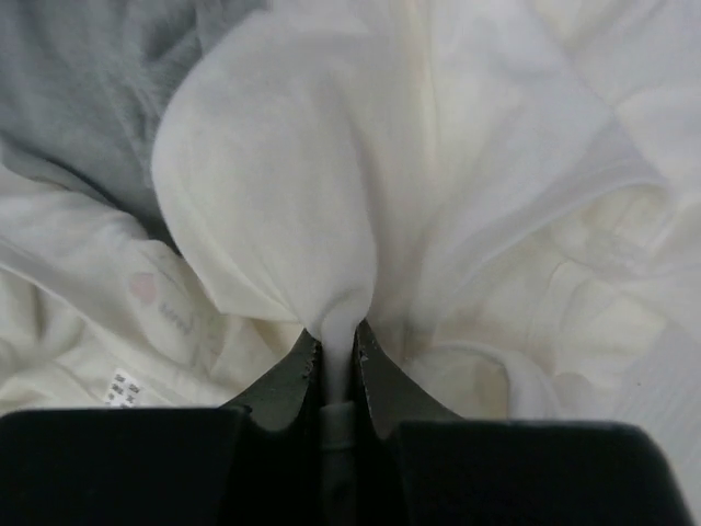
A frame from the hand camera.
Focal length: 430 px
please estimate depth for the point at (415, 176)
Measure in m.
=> Around 0.158m.
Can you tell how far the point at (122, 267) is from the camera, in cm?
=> Somewhere near 16.1cm.
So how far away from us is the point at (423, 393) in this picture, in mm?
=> Looks like 84mm.
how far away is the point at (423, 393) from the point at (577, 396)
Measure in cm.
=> Around 11.4cm, point to point.
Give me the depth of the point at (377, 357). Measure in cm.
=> Looks like 10.5cm.
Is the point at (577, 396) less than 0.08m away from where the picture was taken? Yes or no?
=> No
